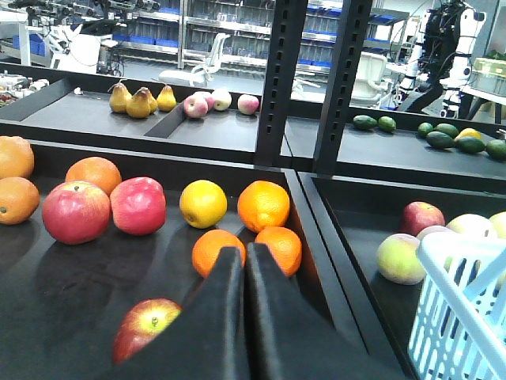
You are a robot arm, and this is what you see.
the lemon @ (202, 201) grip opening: 3.2in.
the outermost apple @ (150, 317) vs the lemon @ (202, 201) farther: The lemon.
